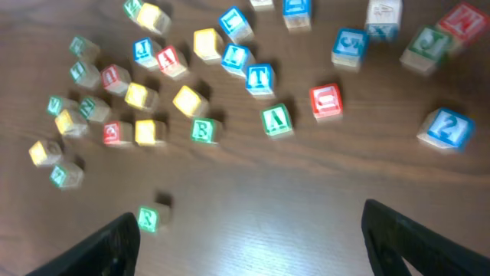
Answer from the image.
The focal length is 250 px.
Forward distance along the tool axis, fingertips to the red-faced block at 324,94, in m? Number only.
0.198
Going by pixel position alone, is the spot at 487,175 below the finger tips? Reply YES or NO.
NO
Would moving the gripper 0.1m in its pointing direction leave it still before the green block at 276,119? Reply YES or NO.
YES
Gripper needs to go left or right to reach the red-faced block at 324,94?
right
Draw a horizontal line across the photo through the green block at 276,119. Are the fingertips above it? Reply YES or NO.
NO
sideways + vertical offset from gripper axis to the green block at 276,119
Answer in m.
right: 0.038, then down: 0.031
